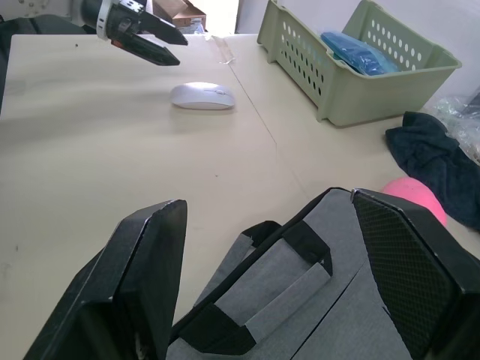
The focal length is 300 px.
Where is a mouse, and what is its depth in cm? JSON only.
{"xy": [192, 95], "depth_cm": 49.4}
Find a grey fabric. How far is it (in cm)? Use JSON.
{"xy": [280, 265], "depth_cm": 28.7}
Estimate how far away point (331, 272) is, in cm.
28.9
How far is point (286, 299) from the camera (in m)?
0.26
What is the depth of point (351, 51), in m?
0.60
